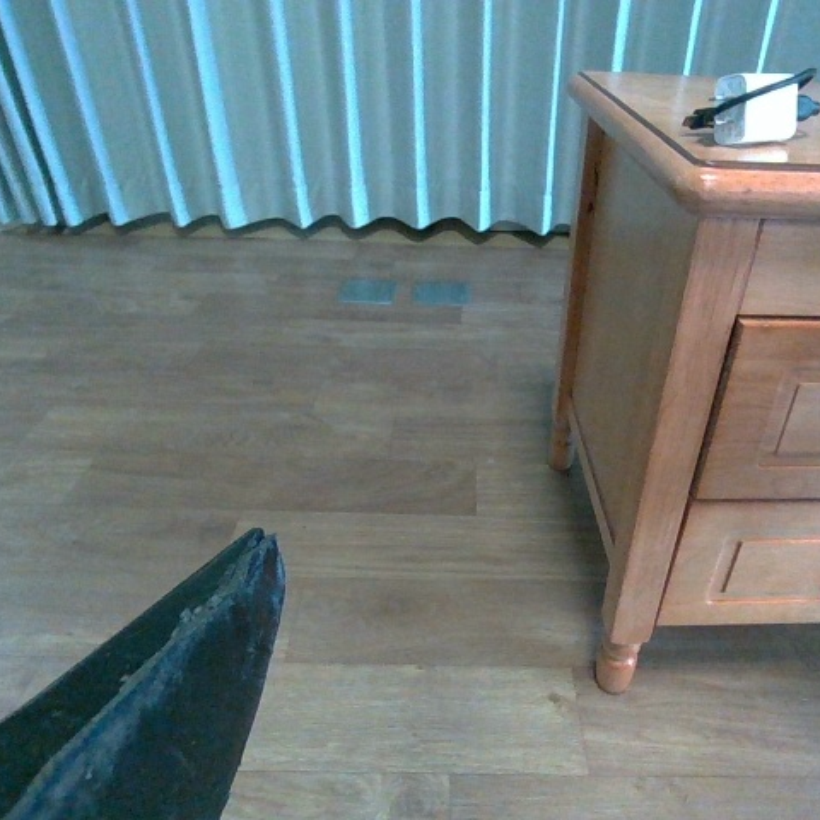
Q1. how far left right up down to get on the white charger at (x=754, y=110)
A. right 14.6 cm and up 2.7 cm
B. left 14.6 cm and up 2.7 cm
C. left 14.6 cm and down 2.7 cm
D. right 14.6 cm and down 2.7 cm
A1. A. right 14.6 cm and up 2.7 cm

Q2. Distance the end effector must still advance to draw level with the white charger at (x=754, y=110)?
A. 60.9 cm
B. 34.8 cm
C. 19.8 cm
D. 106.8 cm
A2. B. 34.8 cm

